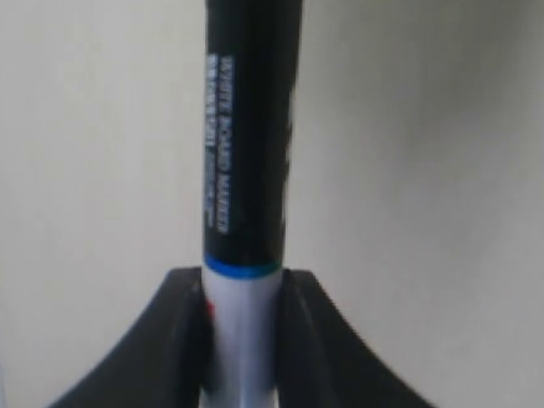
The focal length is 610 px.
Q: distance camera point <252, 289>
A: Along the camera's viewing axis, point <252, 289> is 0.098 m out.
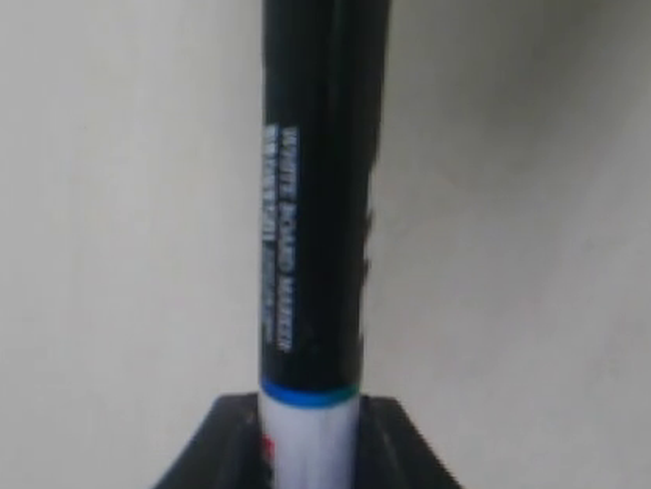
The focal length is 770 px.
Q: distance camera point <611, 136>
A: Along the camera's viewing axis, point <611, 136> is 0.118 m out.
